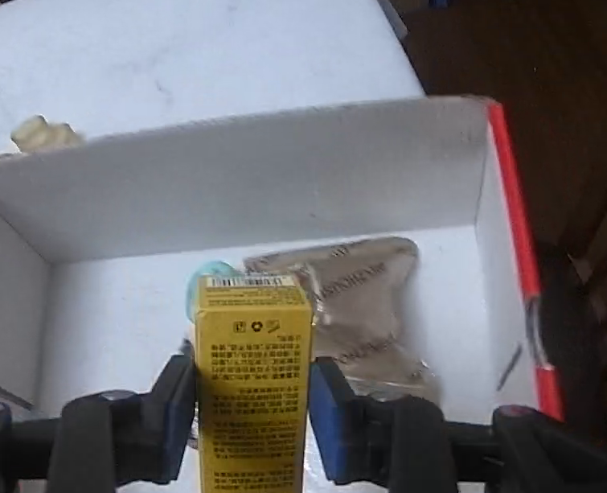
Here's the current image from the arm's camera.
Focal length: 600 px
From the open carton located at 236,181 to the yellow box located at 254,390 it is 0.182 metres.
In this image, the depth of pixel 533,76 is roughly 1.336 metres.
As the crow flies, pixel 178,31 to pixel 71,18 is 0.125 metres.
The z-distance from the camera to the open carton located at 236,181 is 0.305 metres.
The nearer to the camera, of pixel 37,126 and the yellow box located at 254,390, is the yellow box located at 254,390.
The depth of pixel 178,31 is 0.469 metres.
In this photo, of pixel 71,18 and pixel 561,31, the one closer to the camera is pixel 71,18.
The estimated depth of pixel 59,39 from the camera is 0.496 metres.
